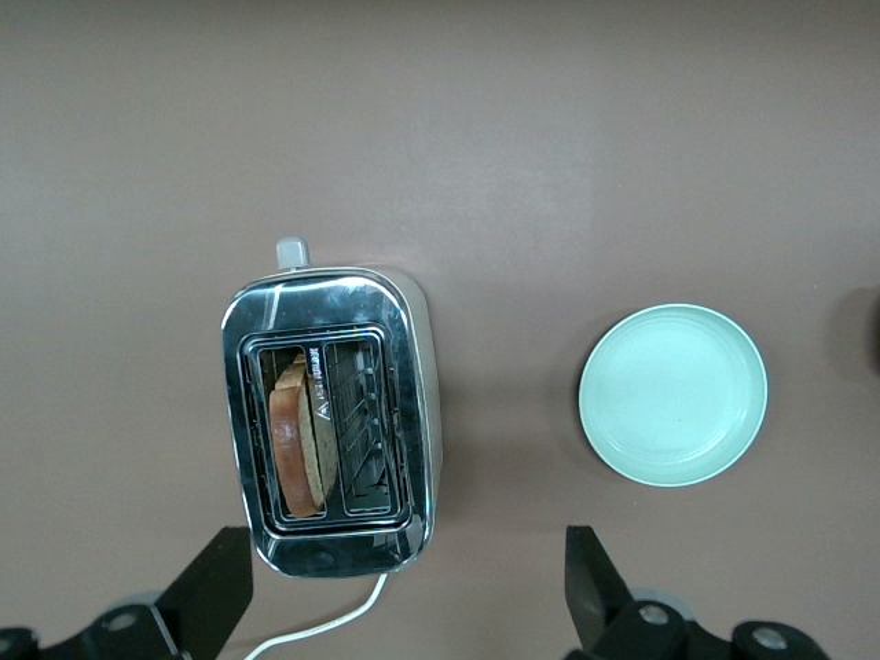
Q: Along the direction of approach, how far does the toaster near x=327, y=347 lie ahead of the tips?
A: The gripper's remaining advance to be level with the toaster is 24.9 centimetres.
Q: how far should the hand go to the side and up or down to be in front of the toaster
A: Pointing the fingers straight at the toaster calls for a shift of 8.0 centimetres left and 3.2 centimetres up.
